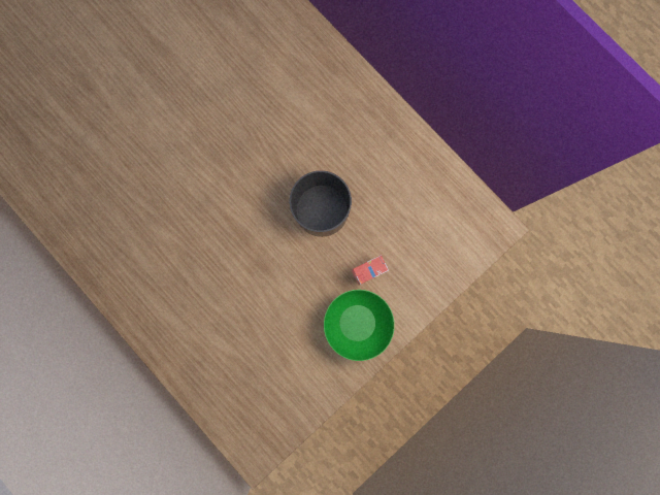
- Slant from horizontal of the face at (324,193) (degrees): 0
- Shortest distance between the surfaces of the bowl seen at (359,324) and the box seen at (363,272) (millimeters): 10
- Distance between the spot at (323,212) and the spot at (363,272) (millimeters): 170
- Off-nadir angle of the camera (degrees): 6
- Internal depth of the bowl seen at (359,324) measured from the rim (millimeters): 66
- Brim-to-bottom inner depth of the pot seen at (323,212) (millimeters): 103
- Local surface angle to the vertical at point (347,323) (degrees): 90
